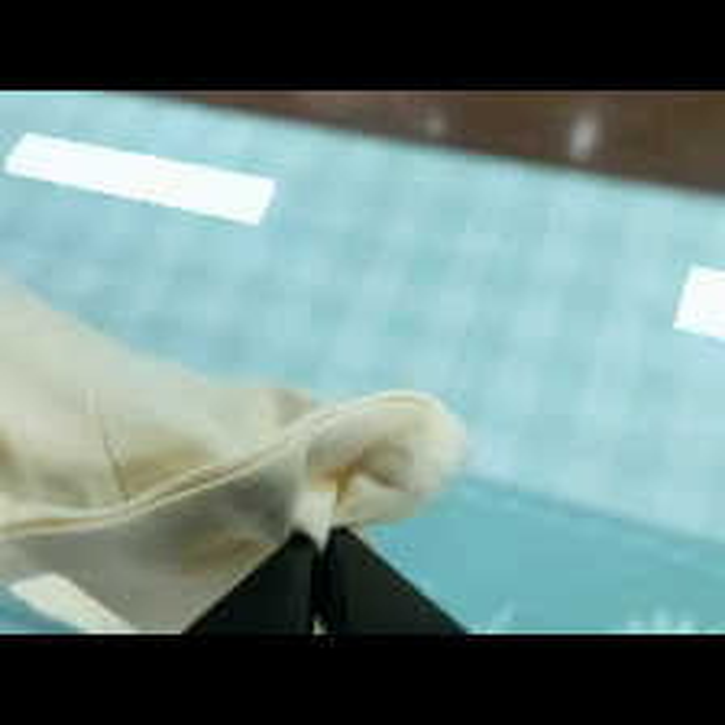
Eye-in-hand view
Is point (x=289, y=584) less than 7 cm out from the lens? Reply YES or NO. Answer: NO
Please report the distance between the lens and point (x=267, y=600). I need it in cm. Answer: about 14.3 cm
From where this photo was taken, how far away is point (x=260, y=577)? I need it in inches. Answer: about 6.2 in
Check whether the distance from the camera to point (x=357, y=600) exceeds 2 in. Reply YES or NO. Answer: YES
